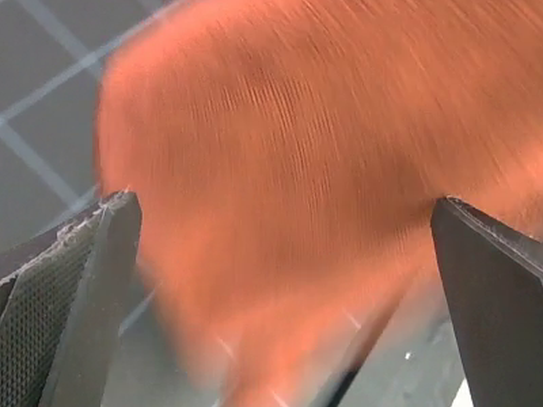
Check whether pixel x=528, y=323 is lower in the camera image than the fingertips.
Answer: yes
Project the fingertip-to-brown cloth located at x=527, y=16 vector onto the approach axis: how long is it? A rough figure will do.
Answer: approx. 3 cm
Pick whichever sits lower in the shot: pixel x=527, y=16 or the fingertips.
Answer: the fingertips
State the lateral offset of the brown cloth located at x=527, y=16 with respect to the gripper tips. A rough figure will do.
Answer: right 6 cm
